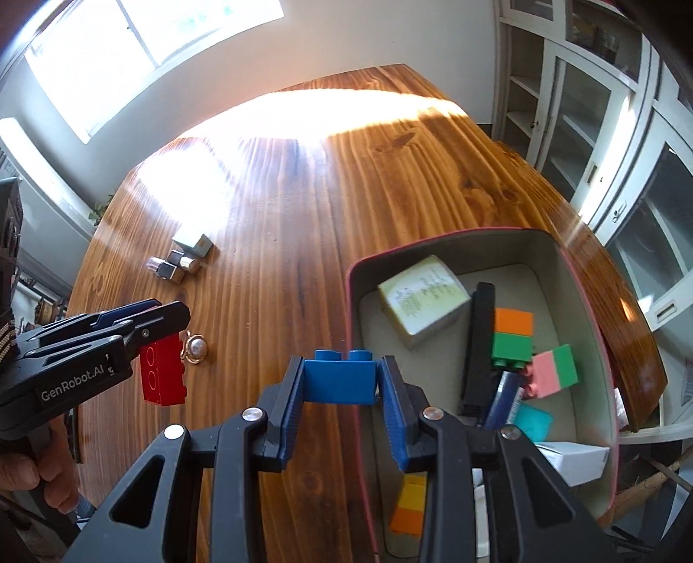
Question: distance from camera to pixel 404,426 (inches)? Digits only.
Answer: 3

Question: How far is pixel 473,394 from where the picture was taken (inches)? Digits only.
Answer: 6

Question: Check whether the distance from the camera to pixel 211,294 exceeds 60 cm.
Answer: no

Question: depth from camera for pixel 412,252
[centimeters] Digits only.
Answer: 19

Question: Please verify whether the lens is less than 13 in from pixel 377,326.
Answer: yes

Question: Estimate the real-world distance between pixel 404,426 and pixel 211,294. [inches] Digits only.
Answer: 11

